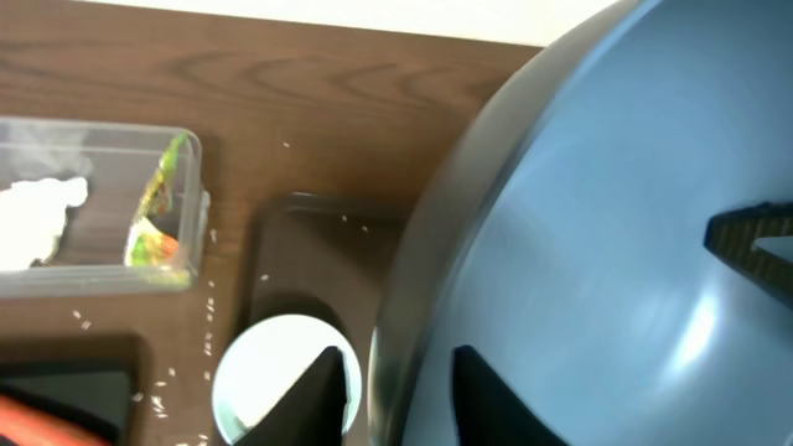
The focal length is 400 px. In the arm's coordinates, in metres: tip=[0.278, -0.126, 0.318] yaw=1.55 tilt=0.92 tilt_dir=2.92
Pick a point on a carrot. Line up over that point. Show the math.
Carrot: at (29, 419)
Spot straight below the gripper: (395, 365)
Gap right in the picture ≈ -0.214 m
Gap up in the picture ≈ -0.016 m
Picture right, in the arm's axes = (cos(yaw), sin(yaw)) = (cos(1.55), sin(1.55)) = (0.021, 1.000)
Picture up, in the arm's axes = (-sin(yaw), cos(yaw)) = (-1.000, 0.021)
Move = gap right × picture right + gap up × picture up = -0.214 × (0.021, 1.000) + (-0.016) × (-1.000, 0.021) = (0.012, -0.214) m
New position = tip + move = (0.278, -0.126) + (0.012, -0.214) = (0.290, -0.340) m
Distance to move = √(0.012² + (-0.214)²) = 0.214 m
Lined up before the move (within 0.02 m)? 0.214 ≥ 0.02, so no
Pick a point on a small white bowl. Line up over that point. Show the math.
Small white bowl: at (268, 357)
Spot straight below the gripper: (395, 365)
Gap right in the picture ≈ -0.043 m
Gap up in the picture ≈ 0.035 m
Picture right, in the arm's axes = (cos(yaw), sin(yaw)) = (cos(1.55), sin(1.55)) = (0.021, 1.000)
Picture up, in the arm's axes = (-sin(yaw), cos(yaw)) = (-1.000, 0.021)
Move = gap right × picture right + gap up × picture up = -0.043 × (0.021, 1.000) + 0.035 × (-1.000, 0.021) = (-0.036, -0.042) m
New position = tip + move = (0.278, -0.126) + (-0.036, -0.042) = (0.242, -0.168) m
Distance to move = √((-0.036)² + (-0.042)²) = 0.055 m
Lined up before the move (within 0.02 m)? 0.055 ≥ 0.02, so no
